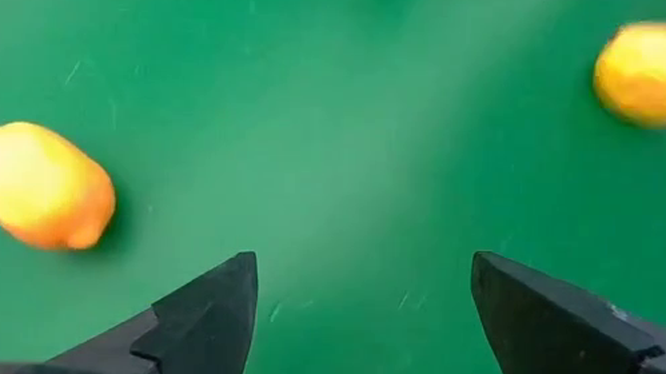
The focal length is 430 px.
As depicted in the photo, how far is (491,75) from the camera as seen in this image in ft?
0.947

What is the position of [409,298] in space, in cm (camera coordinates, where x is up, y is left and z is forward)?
(-6.3, -4.3, 24.3)

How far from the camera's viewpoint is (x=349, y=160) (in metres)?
0.261

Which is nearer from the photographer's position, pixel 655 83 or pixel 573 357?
pixel 573 357

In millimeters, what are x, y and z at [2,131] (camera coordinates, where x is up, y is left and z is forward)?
(26, 155, 198)

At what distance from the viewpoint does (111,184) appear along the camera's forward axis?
0.217m

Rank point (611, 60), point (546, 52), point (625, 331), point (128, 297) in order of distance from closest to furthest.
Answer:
point (625, 331)
point (128, 297)
point (611, 60)
point (546, 52)

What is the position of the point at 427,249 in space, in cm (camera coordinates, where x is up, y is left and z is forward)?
(-3.6, -5.5, 25.2)

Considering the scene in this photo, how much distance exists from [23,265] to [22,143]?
0.071 m

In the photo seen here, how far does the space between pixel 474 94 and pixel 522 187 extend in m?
0.067

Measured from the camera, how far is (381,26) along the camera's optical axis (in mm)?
288

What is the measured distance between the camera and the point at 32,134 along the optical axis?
0.655ft

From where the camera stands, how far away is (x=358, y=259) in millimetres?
245

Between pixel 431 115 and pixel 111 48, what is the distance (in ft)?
0.658

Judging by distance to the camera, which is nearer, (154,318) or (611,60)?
(154,318)

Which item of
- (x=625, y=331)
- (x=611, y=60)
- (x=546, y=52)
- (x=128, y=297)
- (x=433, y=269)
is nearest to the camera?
(x=625, y=331)

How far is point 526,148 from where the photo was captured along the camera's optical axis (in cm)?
27.7

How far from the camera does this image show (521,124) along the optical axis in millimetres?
281

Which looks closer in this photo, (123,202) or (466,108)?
(123,202)

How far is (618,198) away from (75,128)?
0.333m

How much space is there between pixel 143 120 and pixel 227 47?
69 millimetres

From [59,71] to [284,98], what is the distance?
134 millimetres

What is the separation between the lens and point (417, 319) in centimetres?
24.1
